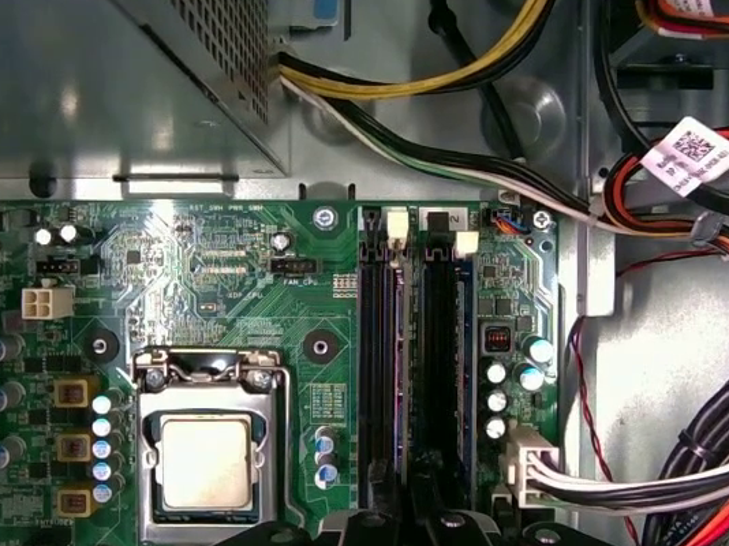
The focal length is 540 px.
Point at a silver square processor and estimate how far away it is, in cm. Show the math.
Position in the image: (204, 449)
Opposite edges: (204, 415), (204, 509)
Apparent size = 509 - 415 = 94 px
True size: about 3.2 cm
Distance = focal length * true size / apparent size = 540 * 3.2 / 94 = 18.4 cm
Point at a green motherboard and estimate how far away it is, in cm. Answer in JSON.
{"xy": [52, 292], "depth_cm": 17.3}
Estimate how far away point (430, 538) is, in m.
0.100
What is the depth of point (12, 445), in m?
0.183
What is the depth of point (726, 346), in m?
0.201
